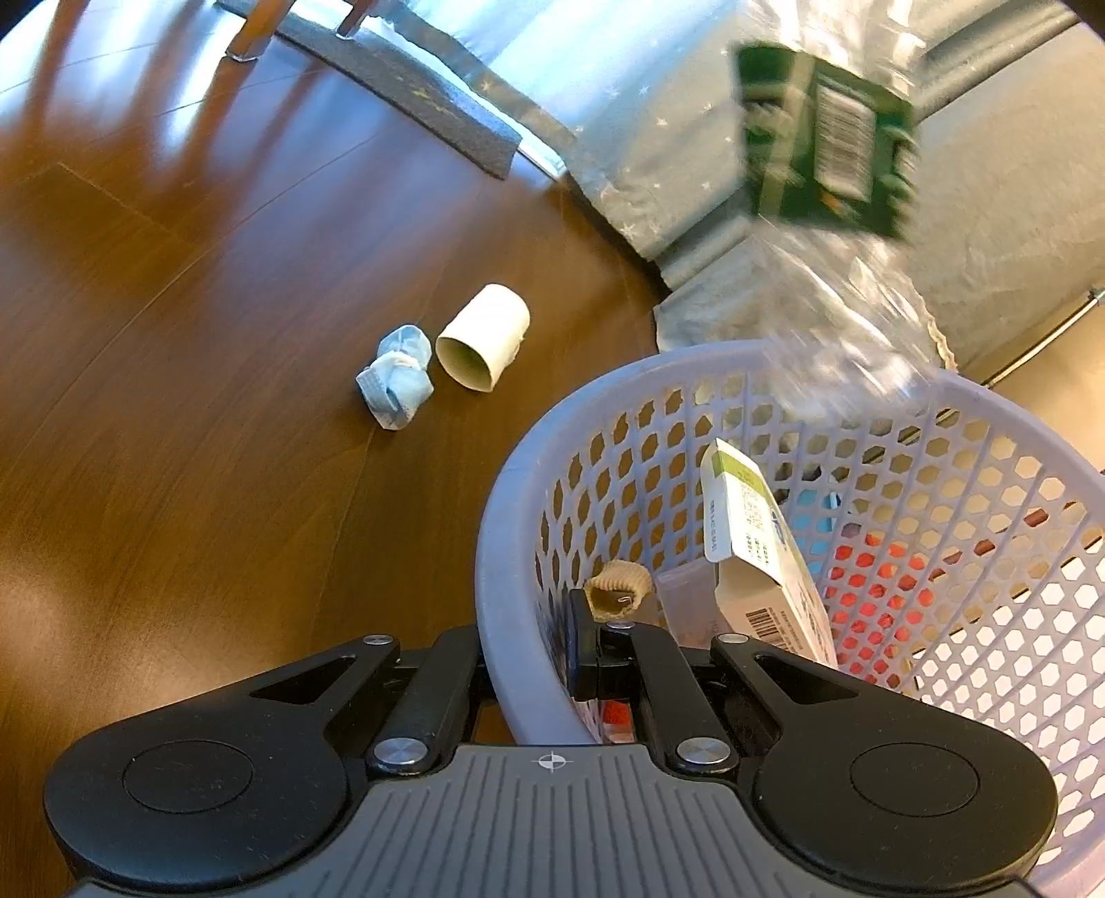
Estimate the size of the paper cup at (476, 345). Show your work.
True span ≈ 9.1 cm
Endpoints: (453, 379), (514, 293)
Apparent span = √((514 − 453)² + (379 − 293)²) = 105 px
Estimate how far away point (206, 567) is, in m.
0.136
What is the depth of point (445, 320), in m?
0.355
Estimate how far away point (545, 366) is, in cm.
43.7
